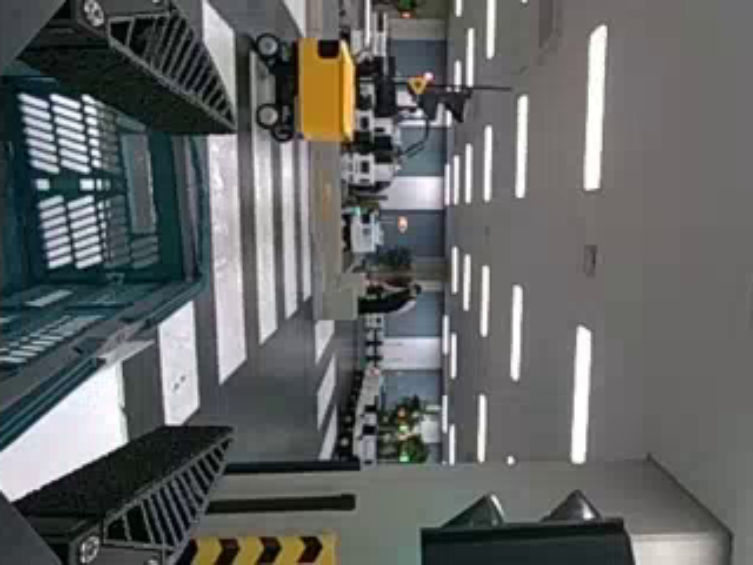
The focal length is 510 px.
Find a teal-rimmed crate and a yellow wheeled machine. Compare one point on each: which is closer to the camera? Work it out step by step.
Teal-rimmed crate: pixel (104, 198), depth ≈ 45.5 cm
Yellow wheeled machine: pixel (309, 111), depth ≈ 397.5 cm
Depths: 45.5 < 397.5
Closer to the camera: teal-rimmed crate
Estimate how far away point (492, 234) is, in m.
8.222
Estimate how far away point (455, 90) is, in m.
6.168
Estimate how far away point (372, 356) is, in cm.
1346.5
